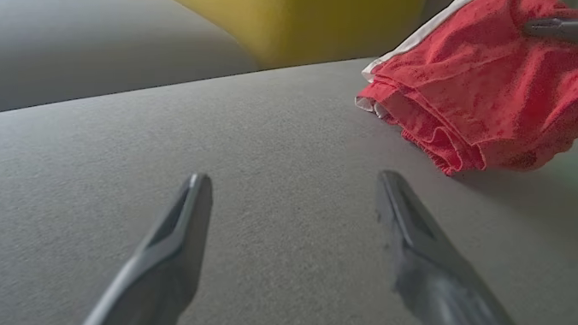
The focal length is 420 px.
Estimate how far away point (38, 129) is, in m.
0.313
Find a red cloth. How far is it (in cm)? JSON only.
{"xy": [494, 93], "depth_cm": 30.5}
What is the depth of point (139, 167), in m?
0.280
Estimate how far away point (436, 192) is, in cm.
29.2
